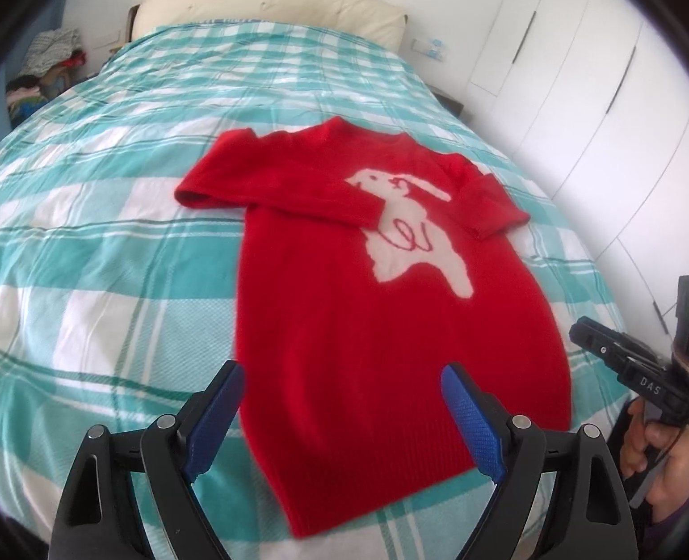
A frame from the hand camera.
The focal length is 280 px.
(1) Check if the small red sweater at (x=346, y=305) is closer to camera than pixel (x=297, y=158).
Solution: yep
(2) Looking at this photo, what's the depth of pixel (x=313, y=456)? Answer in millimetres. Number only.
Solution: 141
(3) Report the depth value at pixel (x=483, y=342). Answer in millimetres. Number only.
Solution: 225
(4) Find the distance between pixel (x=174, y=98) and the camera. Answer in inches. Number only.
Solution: 17.8
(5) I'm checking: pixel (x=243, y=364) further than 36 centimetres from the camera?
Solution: nope
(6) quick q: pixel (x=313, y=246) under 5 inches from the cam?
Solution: nope
